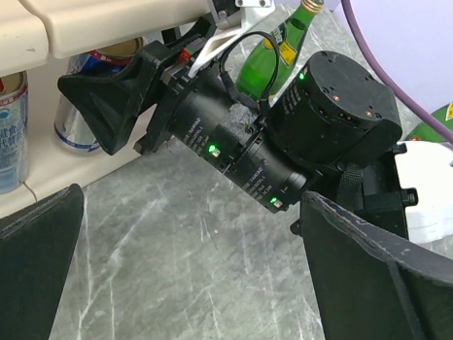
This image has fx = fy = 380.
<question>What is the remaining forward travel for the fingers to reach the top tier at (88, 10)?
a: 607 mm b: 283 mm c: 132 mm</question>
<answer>c</answer>
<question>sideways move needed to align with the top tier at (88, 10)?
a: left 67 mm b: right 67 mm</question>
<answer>a</answer>
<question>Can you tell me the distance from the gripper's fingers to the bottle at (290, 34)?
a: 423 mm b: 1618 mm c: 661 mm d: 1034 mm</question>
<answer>a</answer>
